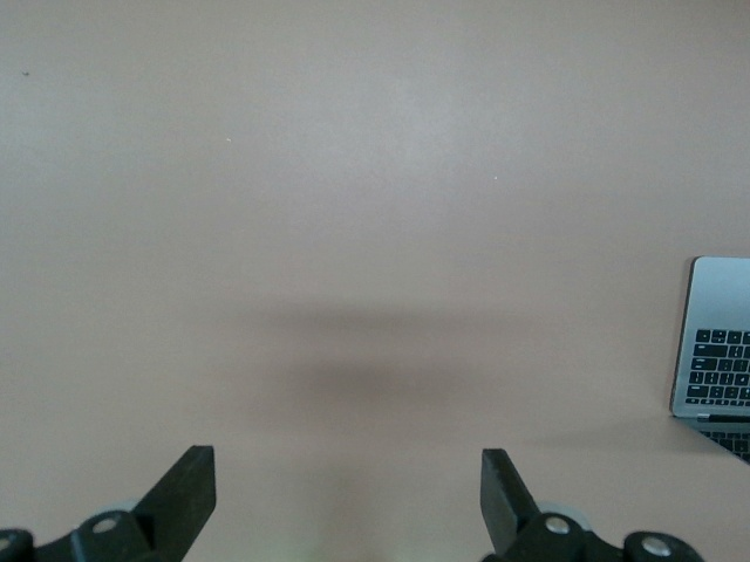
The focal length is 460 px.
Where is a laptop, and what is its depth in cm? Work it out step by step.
Location: (709, 401)
Endpoints: (710, 256), (710, 438)
Size in the image = 438 - 256 = 182 px
Real size ≈ 23.7 cm
Depth = focal length * real size / size in the image = 460 * 23.7 / 182 = 59.9 cm
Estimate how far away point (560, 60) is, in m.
0.522
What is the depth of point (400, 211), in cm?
55.9
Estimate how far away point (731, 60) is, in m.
0.516
